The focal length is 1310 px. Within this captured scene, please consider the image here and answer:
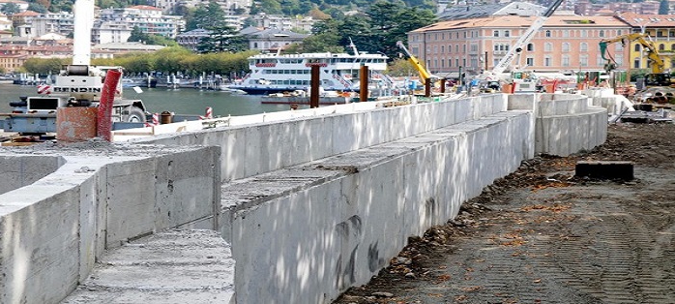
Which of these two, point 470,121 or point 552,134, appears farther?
point 552,134

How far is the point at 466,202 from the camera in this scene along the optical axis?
75.6 ft

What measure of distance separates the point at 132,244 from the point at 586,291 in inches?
313

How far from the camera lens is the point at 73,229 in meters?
6.35

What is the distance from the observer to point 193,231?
8078mm

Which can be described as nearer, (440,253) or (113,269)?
(113,269)

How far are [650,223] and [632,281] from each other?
5.96 meters

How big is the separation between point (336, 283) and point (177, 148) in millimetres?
4784

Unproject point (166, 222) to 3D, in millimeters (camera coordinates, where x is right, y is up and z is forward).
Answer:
(-1062, -436, 8149)

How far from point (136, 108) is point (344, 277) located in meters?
29.3

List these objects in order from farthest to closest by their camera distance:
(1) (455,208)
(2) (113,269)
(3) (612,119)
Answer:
(3) (612,119) → (1) (455,208) → (2) (113,269)

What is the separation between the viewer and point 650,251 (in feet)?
57.6

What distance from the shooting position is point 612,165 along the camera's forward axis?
28.7 metres

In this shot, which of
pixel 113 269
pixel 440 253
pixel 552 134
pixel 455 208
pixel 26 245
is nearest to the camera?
pixel 26 245

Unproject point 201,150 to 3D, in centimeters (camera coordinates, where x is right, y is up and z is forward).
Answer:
(-90, 1, 872)

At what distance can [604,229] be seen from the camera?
20032 mm

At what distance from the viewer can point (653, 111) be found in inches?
2618

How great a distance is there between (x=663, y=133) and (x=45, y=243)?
45.8 meters

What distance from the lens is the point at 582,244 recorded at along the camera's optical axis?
1834 centimetres

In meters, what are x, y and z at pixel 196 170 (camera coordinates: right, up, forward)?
(-0.92, -0.12, 8.56)

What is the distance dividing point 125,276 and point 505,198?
1903 centimetres

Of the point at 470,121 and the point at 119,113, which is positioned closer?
the point at 470,121

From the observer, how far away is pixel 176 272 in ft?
21.9
